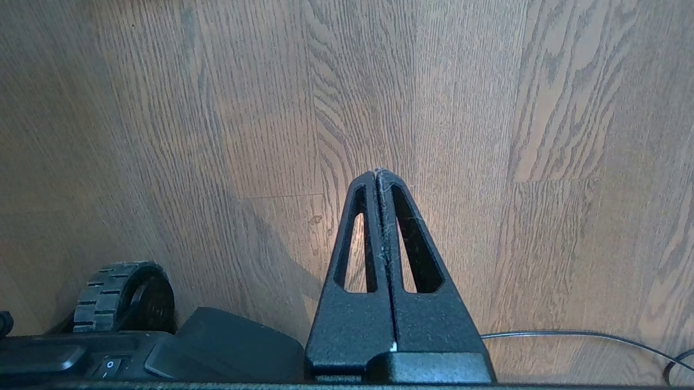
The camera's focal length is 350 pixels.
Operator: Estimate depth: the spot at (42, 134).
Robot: About 0.452 meters from the camera.
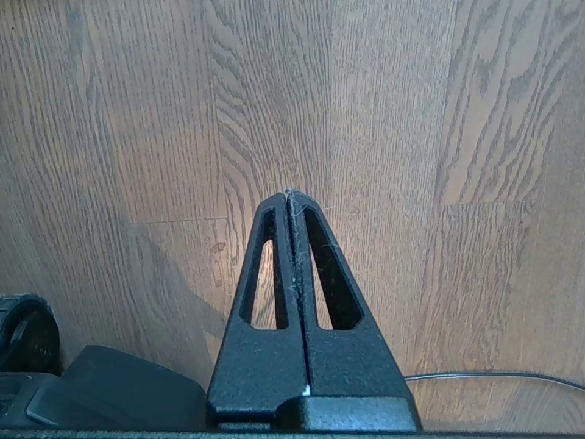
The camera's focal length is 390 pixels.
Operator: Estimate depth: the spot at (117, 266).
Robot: About 0.490 meters from the camera.
